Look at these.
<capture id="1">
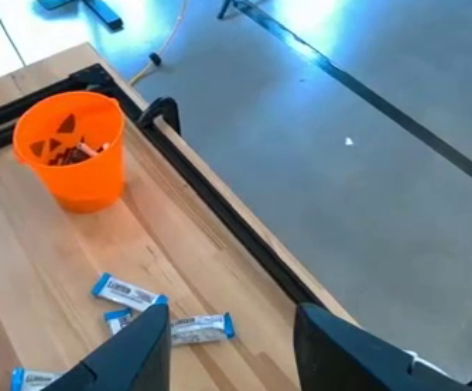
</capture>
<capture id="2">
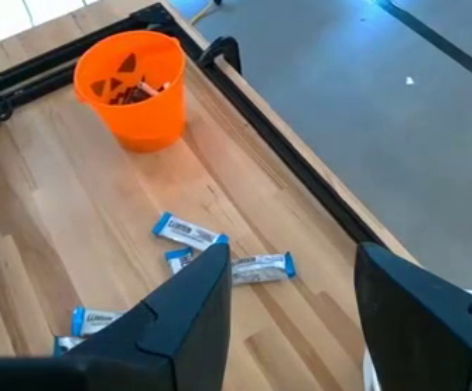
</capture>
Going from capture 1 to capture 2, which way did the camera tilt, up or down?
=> down
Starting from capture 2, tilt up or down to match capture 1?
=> up
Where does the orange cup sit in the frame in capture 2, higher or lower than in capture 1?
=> higher
